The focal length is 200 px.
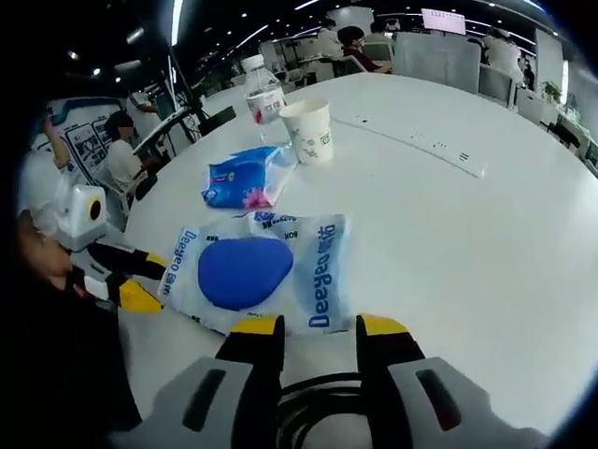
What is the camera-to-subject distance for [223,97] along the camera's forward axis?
67.15 inches

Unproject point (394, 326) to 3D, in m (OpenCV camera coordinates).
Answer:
(0.042, 0.052, 0.089)

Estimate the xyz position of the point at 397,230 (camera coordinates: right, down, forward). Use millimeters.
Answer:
(86, 2, 193)

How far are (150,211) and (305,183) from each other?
1.296 feet

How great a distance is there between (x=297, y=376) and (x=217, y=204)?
25.6 centimetres

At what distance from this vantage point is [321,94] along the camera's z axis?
0.58 m

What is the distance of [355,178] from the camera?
0.26 metres

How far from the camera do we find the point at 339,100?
1.632 ft

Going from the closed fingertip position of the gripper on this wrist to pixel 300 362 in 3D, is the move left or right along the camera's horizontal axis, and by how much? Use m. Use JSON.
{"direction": "left", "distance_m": 0.023}

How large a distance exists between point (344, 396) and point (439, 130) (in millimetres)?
440

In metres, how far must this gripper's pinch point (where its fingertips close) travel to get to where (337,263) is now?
0.05

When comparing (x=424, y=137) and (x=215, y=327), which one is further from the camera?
(x=424, y=137)

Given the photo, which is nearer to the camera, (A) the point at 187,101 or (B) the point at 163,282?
(B) the point at 163,282

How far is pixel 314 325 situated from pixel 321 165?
0.743 feet

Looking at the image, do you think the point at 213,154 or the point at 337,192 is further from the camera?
the point at 213,154

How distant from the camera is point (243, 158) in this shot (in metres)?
0.26

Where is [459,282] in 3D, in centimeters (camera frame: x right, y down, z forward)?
(13.4, 5.1, 14.3)

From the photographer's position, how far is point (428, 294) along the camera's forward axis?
14.6cm

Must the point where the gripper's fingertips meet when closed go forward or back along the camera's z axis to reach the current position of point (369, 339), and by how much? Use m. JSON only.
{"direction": "back", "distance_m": 0.046}

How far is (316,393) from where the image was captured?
111 millimetres

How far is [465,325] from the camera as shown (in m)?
0.12

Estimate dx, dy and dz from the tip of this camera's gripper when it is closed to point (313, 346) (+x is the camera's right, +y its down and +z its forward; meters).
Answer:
(-0.012, 0.042, 0.015)

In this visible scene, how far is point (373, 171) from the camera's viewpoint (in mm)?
258

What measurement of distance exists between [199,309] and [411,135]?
16.47 inches

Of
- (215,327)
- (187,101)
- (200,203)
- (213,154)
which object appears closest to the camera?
(215,327)

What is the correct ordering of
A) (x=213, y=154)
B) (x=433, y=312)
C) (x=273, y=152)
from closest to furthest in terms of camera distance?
(x=433, y=312) < (x=273, y=152) < (x=213, y=154)

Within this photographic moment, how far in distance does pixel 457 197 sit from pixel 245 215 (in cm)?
27.2
